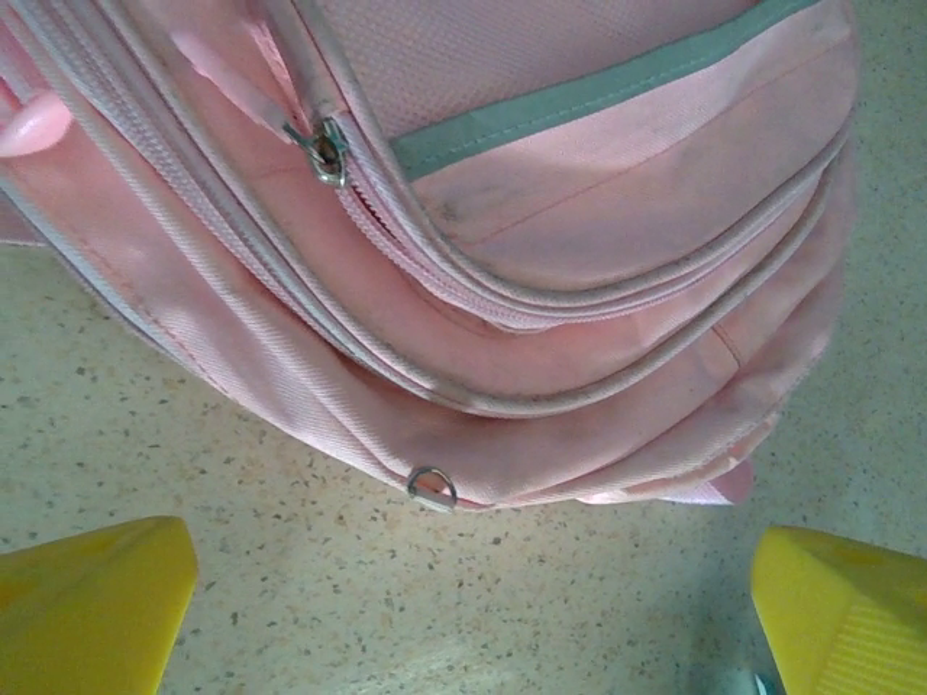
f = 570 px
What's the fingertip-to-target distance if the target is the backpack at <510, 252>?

About 0.072 m

